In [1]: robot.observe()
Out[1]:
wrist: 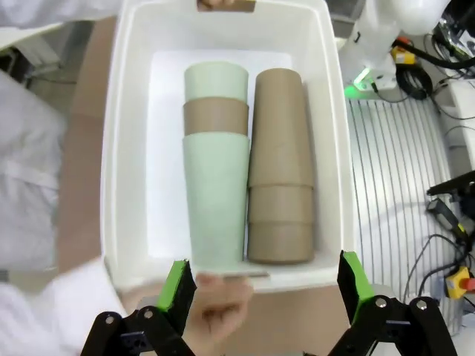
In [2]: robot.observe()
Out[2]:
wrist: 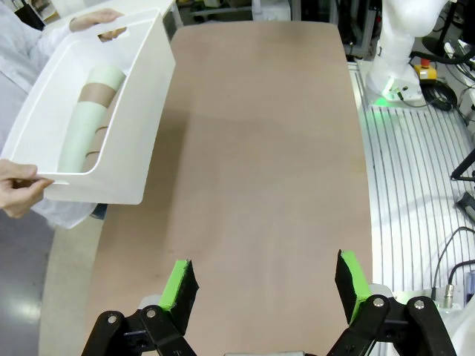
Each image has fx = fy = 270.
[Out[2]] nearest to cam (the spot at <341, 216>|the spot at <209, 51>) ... The spot at <341, 216>
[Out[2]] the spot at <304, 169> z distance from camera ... 584 mm
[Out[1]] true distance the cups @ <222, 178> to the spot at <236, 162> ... 22 mm
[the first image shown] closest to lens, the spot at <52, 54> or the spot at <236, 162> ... The spot at <236, 162>
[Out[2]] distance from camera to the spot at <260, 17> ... 1470 mm
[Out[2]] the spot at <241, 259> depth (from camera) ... 515 mm
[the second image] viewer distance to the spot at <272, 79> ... 723 mm
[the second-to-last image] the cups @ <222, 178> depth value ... 279 mm
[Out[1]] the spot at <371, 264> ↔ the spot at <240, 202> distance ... 517 mm
